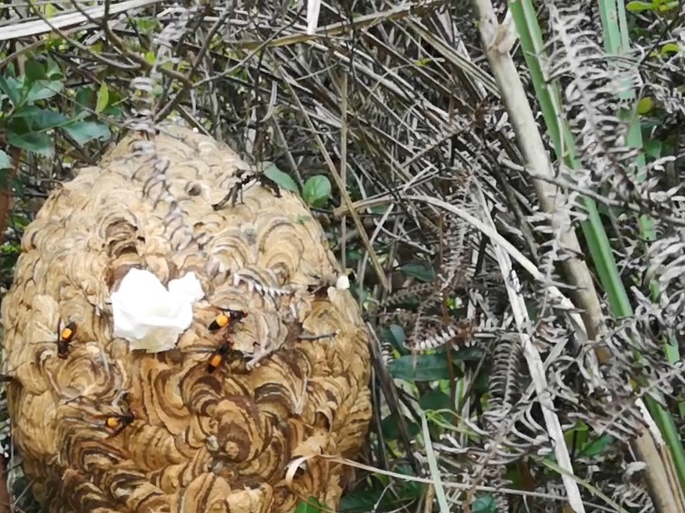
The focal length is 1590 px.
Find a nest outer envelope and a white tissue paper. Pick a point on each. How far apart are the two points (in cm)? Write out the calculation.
Nest outer envelope: at (177, 393), depth ≈ 109.0 cm
White tissue paper: at (154, 309), depth ≈ 107.3 cm
Difference across the image ≈ 5.9 cm
Depth difference = 109.0 - 107.3 = 1.7 cm
Total distance = √(difference across the image² + depth difference²) = √(5.9² + 1.7²) = 6.1 cm
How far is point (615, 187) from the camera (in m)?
0.929
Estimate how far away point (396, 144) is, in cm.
123.6
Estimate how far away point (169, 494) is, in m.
1.108
